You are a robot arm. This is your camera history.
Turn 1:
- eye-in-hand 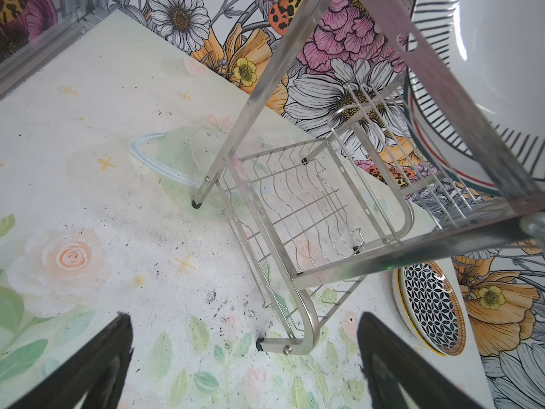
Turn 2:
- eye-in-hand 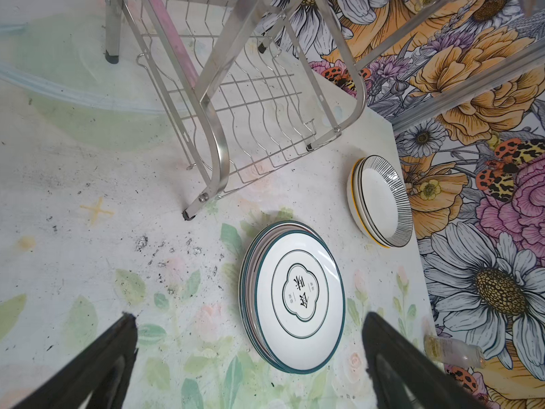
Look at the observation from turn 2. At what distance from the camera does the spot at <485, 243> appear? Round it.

26 inches

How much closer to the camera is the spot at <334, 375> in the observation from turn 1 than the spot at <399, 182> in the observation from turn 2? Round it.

8 inches

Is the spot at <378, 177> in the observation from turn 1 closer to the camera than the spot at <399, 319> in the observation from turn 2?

no

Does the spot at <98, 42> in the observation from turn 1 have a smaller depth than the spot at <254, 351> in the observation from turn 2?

no

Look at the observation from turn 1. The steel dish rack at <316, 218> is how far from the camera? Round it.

21 inches

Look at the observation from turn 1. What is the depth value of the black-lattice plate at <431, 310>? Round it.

24 inches

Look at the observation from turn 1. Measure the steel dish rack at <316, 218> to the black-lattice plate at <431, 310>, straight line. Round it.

14 inches

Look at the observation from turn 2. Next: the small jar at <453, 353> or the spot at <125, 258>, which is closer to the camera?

the spot at <125, 258>

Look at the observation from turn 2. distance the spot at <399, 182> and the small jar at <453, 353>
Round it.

15 inches

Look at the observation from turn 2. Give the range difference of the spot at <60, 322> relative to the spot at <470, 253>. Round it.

-19 inches

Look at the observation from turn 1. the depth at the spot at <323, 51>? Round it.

19 inches

